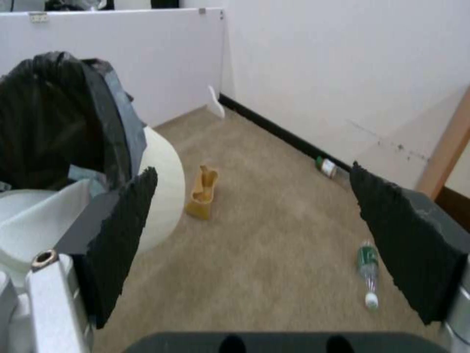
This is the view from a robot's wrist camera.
<question>need width of the paper bag
[centimeters]</question>
<answer>7.5 cm</answer>
<question>What's the length of the vector from the bottle to the paper bag? [centimeters]</question>
<answer>They're about 58.0 cm apart.</answer>
<question>Where along the depth axis is the paper bag, counting from the camera? [centimeters]</question>
<answer>It's 86.1 cm away.</answer>
<question>The bottle — depth? [centimeters]</question>
<answer>I'd say 73.2 cm.</answer>
